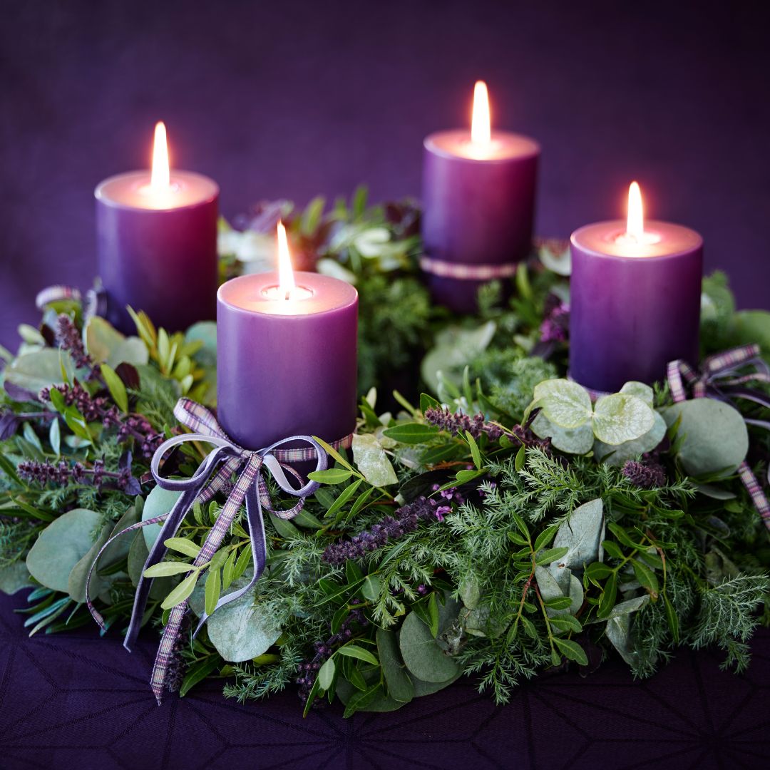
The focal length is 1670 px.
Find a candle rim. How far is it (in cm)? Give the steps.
Pixel: (299, 302)
Edge pixels: (217, 294), (356, 295)
Size in pixels = √((356 − 217)² + (295 − 294)²) = 139 px
Actual size ≈ 6.8 cm
Distance = focal length × actual size / size in pixels = 1670 × 6.8 / 139 = 81.7 cm
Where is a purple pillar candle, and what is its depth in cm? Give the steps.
Pixel: (477, 205)
Edge pixels: (458, 311), (486, 88)
Size in pixels = √((486 − 458)² + (311 − 88)²) = 225 px
Actual size ≈ 14.3 cm
Distance = focal length × actual size / size in pixels = 1670 × 14.3 / 225 = 106.1 cm
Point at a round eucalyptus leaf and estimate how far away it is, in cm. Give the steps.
Pixel: (709, 435)
Edge pixels: (680, 403), (737, 467)
Size in pixels = √((737 − 680)² + (467 − 403)²) = 86 px
Actual size ≈ 4.3 cm
Distance = focal length × actual size / size in pixels = 1670 × 4.3 / 86 = 83.5 cm
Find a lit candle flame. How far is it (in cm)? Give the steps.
Pixel: (284, 265)
Edge pixels: (281, 222), (287, 299)
Size in pixels = √((287 − 281)² + (299 − 222)²) = 77 px
Actual size ≈ 3.8 cm
Distance = focal length × actual size / size in pixels = 1670 × 3.8 / 77 = 82.4 cm
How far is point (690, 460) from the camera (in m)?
0.83
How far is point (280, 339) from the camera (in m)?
0.79
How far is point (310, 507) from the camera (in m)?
0.81
